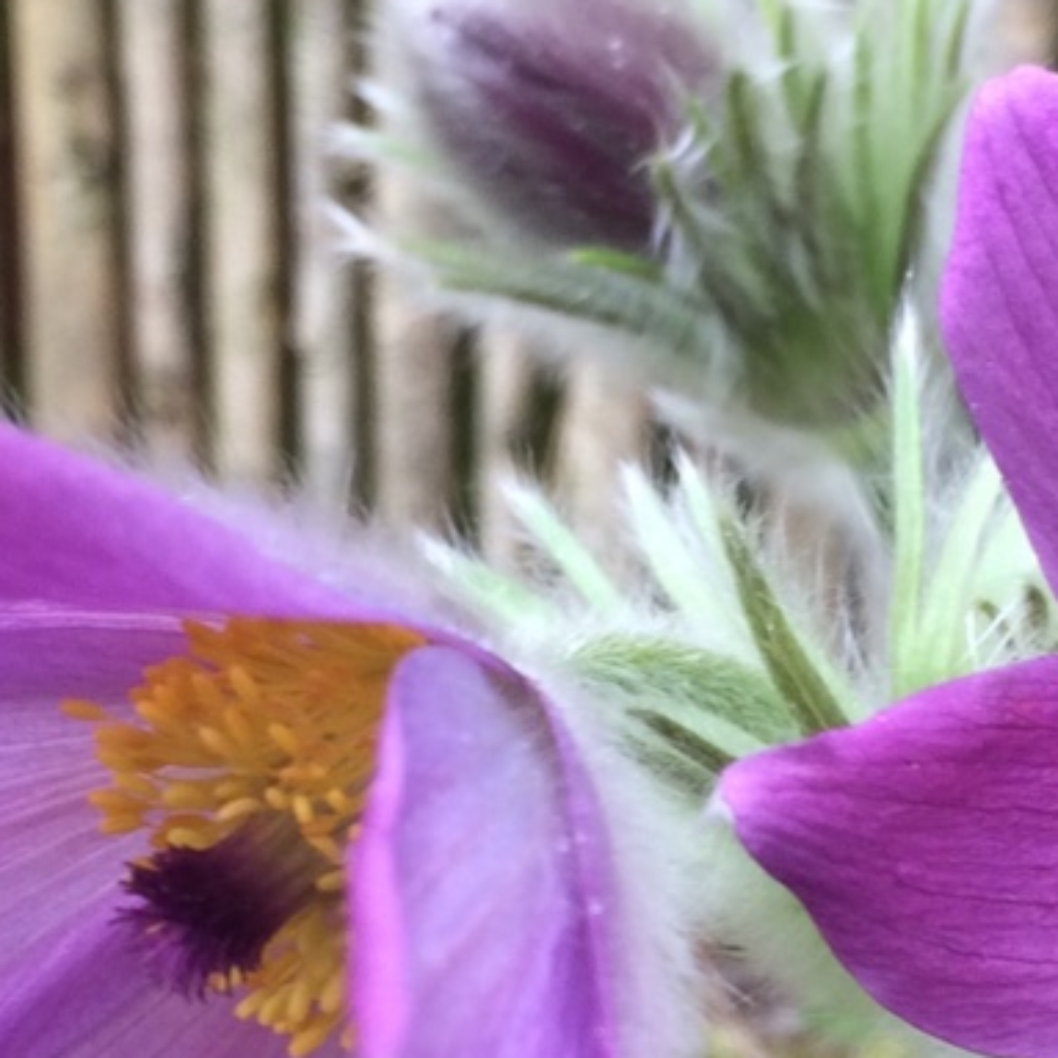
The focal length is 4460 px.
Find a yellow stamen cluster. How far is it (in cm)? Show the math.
Location: (261, 774)
Edge pixels: (238, 620), (294, 1051)
Size in pixels = √((294 - 238)² + (1051 - 620)²) = 435 px
Actual size ≈ 1.8 cm
Distance from the camera = focal length · actual size / size in pixels = 4460 · 1.8 / 435 = 18.5 cm
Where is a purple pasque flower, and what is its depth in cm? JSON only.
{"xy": [29, 1037], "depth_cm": 18.9}
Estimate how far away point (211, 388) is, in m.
0.494
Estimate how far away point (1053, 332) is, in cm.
17.4
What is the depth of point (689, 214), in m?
0.229
